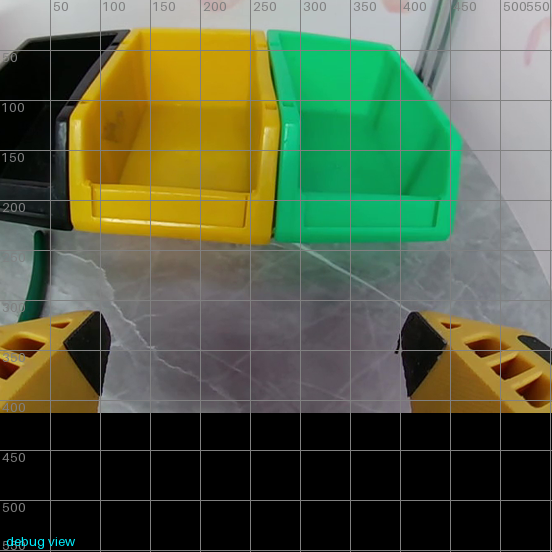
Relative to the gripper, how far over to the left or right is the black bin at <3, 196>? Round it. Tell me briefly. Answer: Probably 17 centimeters left.
